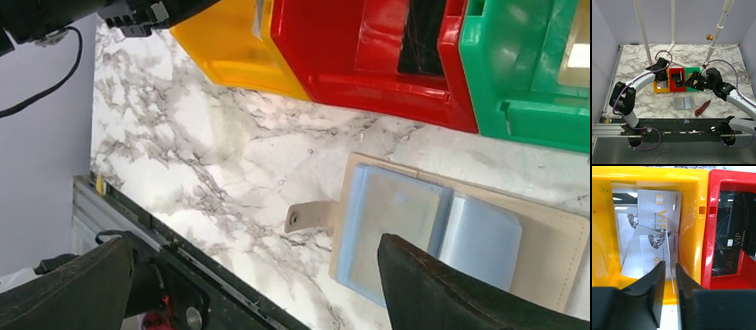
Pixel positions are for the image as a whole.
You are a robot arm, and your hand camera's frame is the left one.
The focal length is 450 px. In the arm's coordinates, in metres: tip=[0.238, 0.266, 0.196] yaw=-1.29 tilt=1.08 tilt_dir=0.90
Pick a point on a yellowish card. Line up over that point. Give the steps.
Yellowish card: pixel (587, 37)
Going straight down, the gripper lands at: (474, 202)
Gap right in the image: about 0.056 m
Gap up in the image: about 0.087 m
Image right, in the arm's axes = (cos(yaw), sin(yaw)) = (cos(-1.29), sin(-1.29)) = (0.277, -0.961)
Image up, in the arm's axes = (-sin(yaw), cos(yaw)) = (0.961, 0.277)
Move = gap right * image right + gap up * image up = 0.056 * (0.277, -0.961) + 0.087 * (0.961, 0.277) = (0.099, -0.030) m
New position = tip + move = (0.238, 0.266) + (0.099, -0.030) = (0.337, 0.236) m
Length of the move = sqrt(0.099^2 + (-0.030)^2) = 0.103 m
Lined up to begin with (within 0.02 m)? 0.103 >= 0.02, so no
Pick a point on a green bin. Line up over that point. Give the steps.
Green bin: pixel (541, 83)
Going straight down, the gripper lands at: (474, 202)
Gap right in the image: about 0.036 m
Gap up in the image: about 0.067 m
Image right, in the arm's axes = (cos(yaw), sin(yaw)) = (cos(-1.29), sin(-1.29)) = (0.277, -0.961)
Image up, in the arm's axes = (-sin(yaw), cos(yaw)) = (0.961, 0.277)
Move = gap right * image right + gap up * image up = 0.036 * (0.277, -0.961) + 0.067 * (0.961, 0.277) = (0.074, -0.016) m
New position = tip + move = (0.238, 0.266) + (0.074, -0.016) = (0.312, 0.250) m
Length of the move = sqrt(0.074^2 + (-0.016)^2) = 0.076 m
Lined up to begin with (within 0.02 m)? 0.076 >= 0.02, so no
